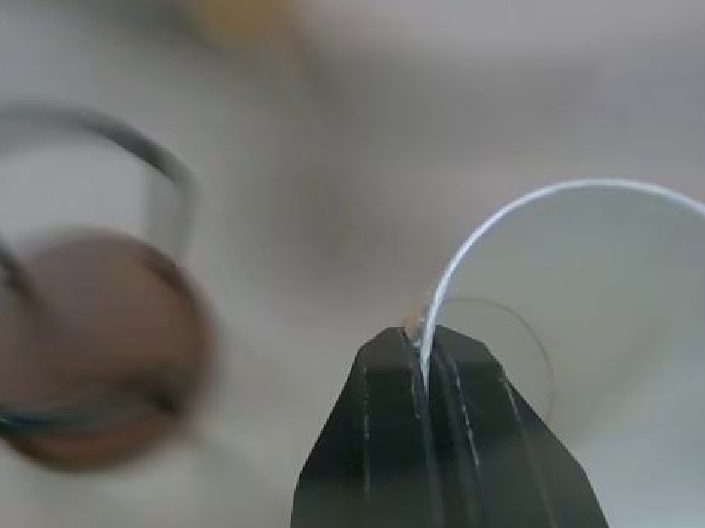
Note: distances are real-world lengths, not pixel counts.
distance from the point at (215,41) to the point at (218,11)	2.1 cm
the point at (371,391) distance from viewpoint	7.1 cm
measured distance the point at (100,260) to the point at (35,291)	3.1 cm
